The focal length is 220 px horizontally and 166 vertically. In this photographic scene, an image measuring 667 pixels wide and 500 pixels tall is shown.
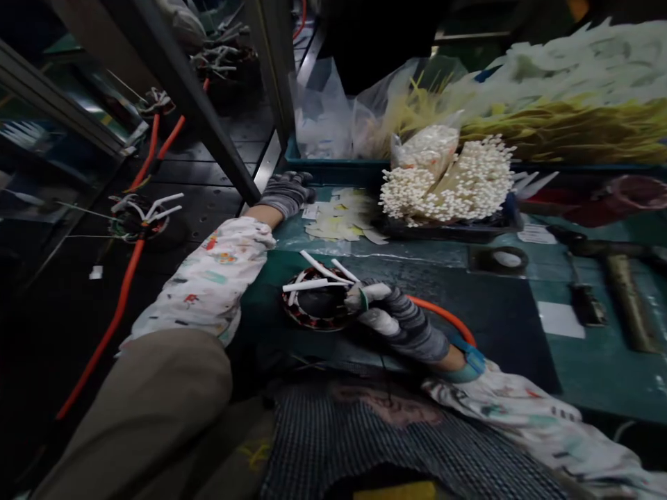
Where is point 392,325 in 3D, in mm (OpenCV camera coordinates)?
(56, 100, 232)

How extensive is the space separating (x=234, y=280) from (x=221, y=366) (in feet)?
0.40

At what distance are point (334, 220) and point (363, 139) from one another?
8.06 inches

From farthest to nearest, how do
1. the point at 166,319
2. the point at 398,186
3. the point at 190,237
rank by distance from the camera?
the point at 190,237, the point at 398,186, the point at 166,319

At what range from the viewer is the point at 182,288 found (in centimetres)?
22.5

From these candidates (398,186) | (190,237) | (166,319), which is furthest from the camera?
(190,237)

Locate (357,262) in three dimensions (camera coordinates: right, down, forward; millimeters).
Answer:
(42, 31, 423)

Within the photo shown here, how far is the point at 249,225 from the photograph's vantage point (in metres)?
0.30

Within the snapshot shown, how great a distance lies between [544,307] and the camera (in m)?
0.42

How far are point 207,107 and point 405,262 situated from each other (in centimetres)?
41.8

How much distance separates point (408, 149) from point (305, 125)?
251 mm

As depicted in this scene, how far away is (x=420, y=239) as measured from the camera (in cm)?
44.9

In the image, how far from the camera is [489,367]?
0.941 ft

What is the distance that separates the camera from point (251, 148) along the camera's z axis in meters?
0.55

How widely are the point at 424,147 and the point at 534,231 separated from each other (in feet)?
1.03

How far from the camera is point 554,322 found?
408 mm

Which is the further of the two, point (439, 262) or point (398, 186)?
point (439, 262)

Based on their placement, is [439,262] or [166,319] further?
[439,262]

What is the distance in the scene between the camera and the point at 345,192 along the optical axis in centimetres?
48.8

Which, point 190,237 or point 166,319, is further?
point 190,237

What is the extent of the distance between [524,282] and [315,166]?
447 millimetres

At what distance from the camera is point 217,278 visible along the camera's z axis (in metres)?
0.25

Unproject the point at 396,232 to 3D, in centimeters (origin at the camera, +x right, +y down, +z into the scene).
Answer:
(11.3, -4.2, 44.4)
